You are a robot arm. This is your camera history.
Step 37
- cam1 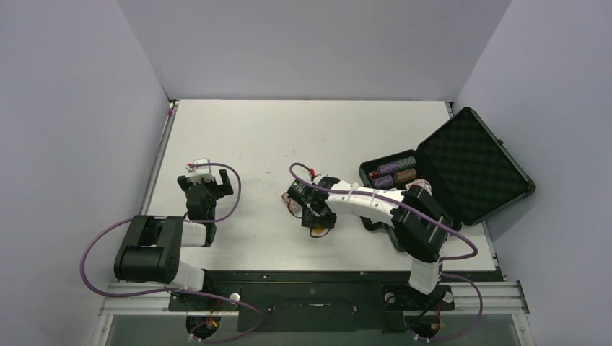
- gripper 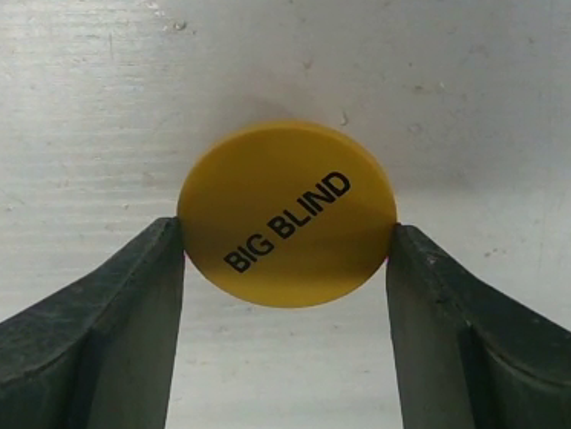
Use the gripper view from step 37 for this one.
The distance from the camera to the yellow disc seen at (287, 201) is 14.3 cm.
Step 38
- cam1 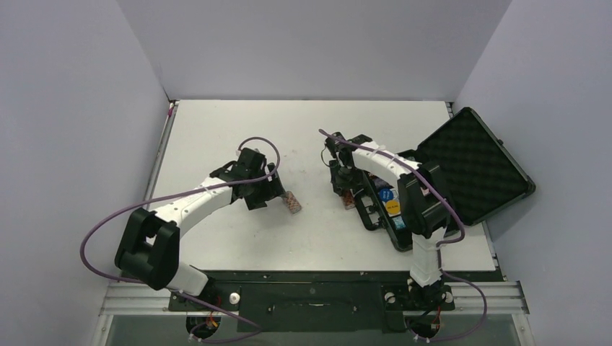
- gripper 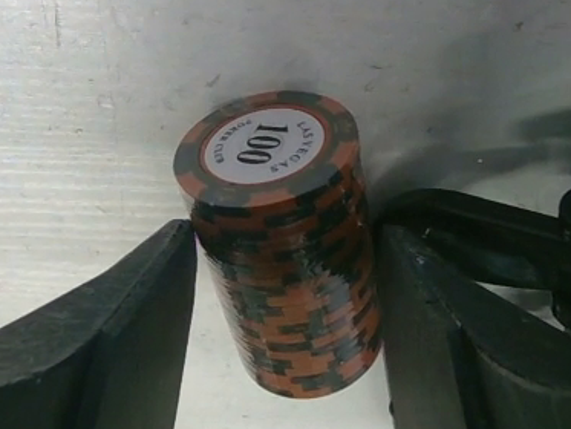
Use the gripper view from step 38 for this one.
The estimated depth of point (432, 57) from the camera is 15.1 cm.
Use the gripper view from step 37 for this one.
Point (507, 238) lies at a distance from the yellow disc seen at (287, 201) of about 6.9 cm.
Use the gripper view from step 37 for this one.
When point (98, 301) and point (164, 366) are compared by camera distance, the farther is point (164, 366).
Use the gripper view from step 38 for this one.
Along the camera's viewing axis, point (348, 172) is 13.4 cm out.
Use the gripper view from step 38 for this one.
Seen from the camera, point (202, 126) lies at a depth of 14.9 cm.
